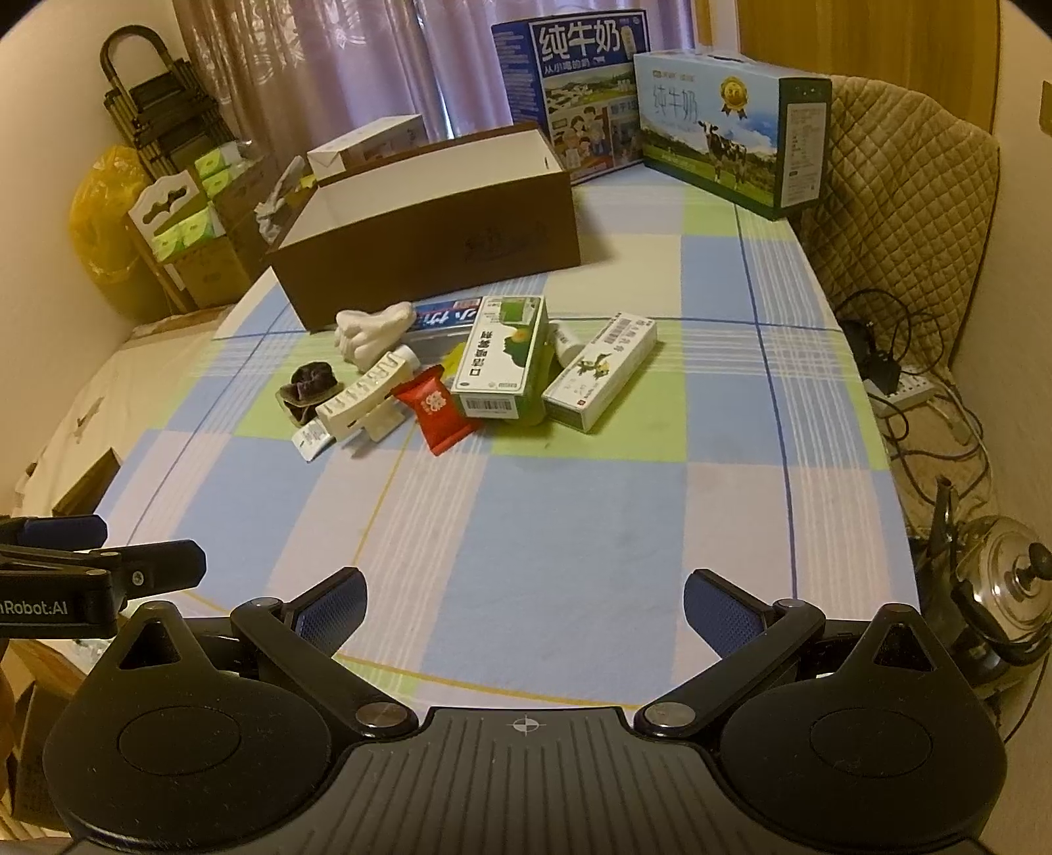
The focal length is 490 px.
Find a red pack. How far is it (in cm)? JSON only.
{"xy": [425, 393], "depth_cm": 38.5}
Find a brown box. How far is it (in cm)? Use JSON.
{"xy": [477, 209], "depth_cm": 45.7}
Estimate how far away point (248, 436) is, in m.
0.447
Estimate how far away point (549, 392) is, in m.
0.370
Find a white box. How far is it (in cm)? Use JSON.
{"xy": [392, 135], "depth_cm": 69.7}
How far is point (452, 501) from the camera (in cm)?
35.4
